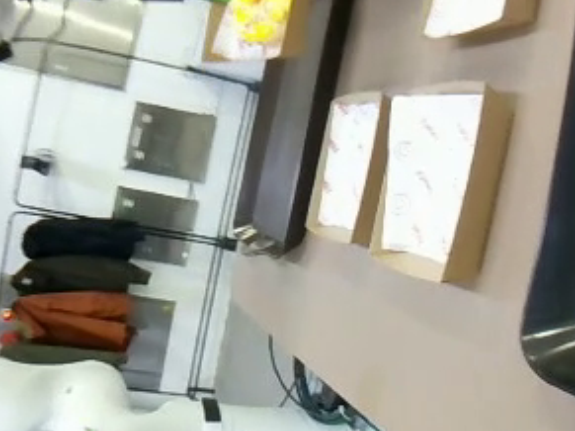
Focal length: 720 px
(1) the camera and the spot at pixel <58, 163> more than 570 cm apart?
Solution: no
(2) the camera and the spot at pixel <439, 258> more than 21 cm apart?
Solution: yes
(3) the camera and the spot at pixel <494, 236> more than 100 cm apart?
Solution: no
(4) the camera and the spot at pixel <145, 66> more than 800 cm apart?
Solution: no
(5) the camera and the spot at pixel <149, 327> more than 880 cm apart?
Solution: no
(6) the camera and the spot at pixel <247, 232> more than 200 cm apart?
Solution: no
